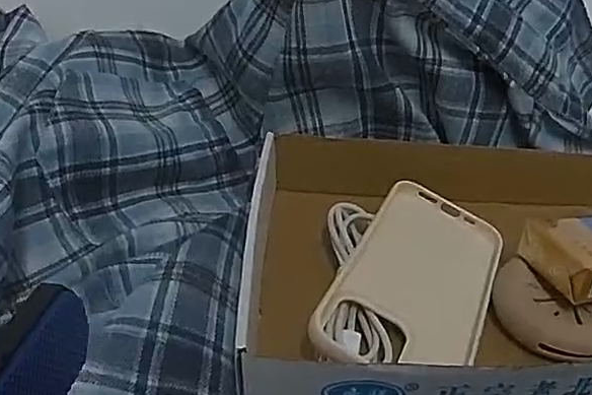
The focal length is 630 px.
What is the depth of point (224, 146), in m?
0.403
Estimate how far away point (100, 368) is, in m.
0.217
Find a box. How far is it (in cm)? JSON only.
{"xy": [304, 176], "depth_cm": 38.2}
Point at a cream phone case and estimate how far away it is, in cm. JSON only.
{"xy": [423, 267], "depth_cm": 31.3}
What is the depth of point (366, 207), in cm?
37.8
